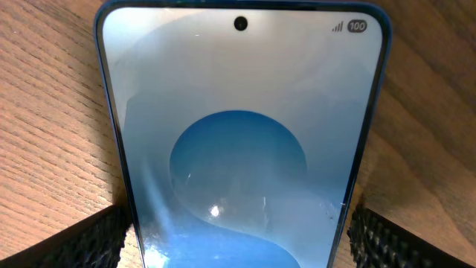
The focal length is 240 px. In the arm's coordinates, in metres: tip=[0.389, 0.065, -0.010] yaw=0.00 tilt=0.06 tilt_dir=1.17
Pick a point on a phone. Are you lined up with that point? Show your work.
Phone: pixel (243, 78)
Spot straight below the gripper: (237, 219)
Error right in the picture: about 0.001 m
Error up in the picture: about 0.056 m
Picture right, in the arm's axes = (cos(yaw), sin(yaw)) = (cos(0.00), sin(0.00)) = (1.000, 0.000)
Picture up, in the arm's axes = (-sin(yaw), cos(yaw)) = (0.000, 1.000)
Move = error right * picture right + error up * picture up = 0.001 * (1.000, 0.000) + 0.056 * (0.000, 1.000) = (0.001, 0.056) m
Target = tip + move = (0.389, 0.065) + (0.001, 0.056) = (0.390, 0.121) m
Length of the move = sqrt(0.001^2 + 0.056^2) = 0.056 m
Lined up (within 0.02 m)? 0.056 >= 0.02, so no
